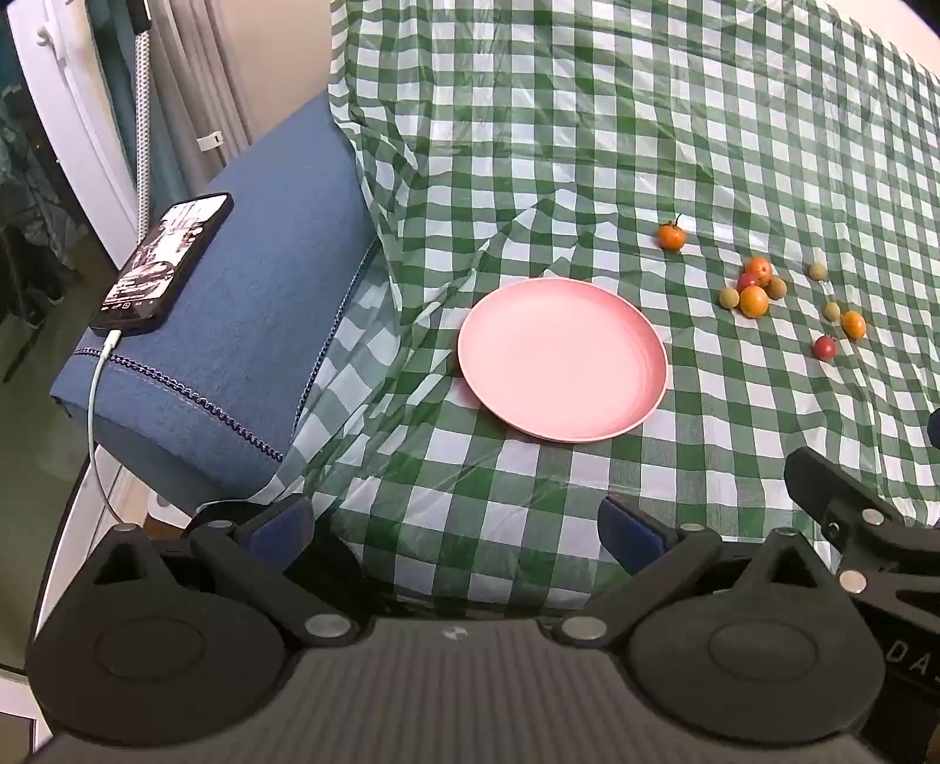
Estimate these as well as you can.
Input: What are the coordinates, in m, of the phone in a camera-centered frame with axes x right, y down, z forward?
Output: (-0.227, -0.083, 0.258)
